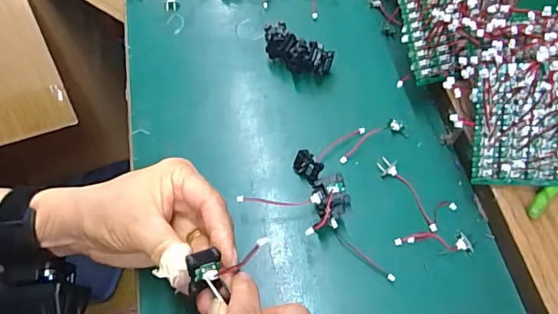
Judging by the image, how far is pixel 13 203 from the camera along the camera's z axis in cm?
30.7

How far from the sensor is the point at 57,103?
0.511m

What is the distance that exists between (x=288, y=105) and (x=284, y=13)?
4.41 inches

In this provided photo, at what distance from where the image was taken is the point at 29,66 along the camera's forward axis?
0.499 meters

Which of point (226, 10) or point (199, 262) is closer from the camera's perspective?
point (199, 262)

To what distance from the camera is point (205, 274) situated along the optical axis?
0.832 feet

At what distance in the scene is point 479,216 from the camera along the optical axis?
331 millimetres

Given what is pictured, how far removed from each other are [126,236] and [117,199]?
28 millimetres

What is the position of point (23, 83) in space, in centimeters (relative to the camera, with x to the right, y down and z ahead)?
(-27.6, -8.0, 49.9)

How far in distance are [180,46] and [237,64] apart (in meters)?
0.061

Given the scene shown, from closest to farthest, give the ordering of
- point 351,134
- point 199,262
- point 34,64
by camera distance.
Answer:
point 199,262 < point 351,134 < point 34,64

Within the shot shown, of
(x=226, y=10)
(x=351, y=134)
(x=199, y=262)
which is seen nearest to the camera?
(x=199, y=262)

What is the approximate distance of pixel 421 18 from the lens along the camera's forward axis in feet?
1.131

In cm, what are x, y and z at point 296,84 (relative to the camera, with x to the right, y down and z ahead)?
(1.6, -6.5, 40.2)

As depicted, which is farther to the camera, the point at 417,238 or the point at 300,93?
the point at 300,93

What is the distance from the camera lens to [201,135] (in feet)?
1.254

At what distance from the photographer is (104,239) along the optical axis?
0.284 metres

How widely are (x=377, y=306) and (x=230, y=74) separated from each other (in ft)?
0.770

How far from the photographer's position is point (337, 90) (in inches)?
15.58

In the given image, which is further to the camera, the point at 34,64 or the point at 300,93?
the point at 34,64

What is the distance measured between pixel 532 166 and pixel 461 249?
0.074 metres

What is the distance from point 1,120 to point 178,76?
9.17 inches

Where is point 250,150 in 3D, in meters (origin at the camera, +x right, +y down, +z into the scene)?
(-0.023, -0.005, 0.370)
